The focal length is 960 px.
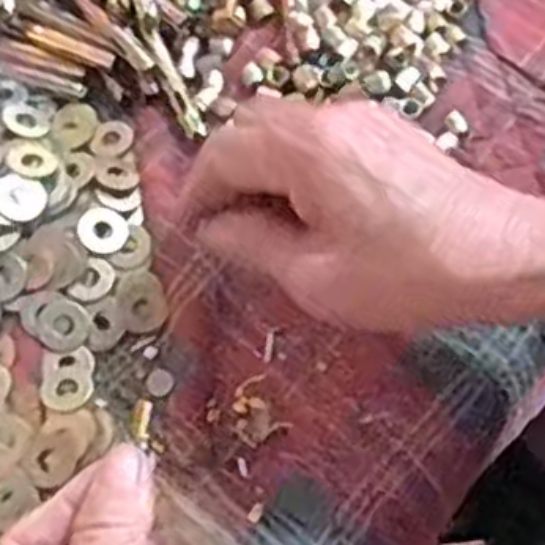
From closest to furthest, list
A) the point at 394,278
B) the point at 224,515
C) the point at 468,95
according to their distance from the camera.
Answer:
the point at 394,278 → the point at 224,515 → the point at 468,95

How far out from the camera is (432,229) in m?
0.293

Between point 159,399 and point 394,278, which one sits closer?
point 394,278

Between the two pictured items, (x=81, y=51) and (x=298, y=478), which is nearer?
(x=298, y=478)

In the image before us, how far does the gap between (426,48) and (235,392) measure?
180mm

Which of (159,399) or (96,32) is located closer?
(159,399)

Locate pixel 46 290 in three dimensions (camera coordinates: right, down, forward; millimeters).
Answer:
(-88, 7, 389)

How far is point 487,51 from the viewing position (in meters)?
0.434

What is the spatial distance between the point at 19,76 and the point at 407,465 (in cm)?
24.0

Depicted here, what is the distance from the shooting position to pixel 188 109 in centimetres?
42.1

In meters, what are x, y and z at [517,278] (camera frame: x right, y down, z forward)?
(0.075, 0.002, 0.288)

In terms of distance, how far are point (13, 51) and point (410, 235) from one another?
0.229m

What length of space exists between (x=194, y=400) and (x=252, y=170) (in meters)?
0.102

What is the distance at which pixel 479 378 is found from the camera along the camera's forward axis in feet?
1.228

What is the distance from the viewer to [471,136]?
0.418 m

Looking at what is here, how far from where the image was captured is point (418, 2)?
0.440 metres

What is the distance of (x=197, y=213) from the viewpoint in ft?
1.179

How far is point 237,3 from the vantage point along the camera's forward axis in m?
0.451

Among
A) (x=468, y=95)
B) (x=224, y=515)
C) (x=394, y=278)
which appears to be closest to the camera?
(x=394, y=278)

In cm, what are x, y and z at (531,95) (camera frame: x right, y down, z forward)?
(11.7, -8.0, 42.2)

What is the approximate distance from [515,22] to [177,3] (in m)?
0.158

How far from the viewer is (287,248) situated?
0.328 meters

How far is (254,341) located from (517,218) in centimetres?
13.1
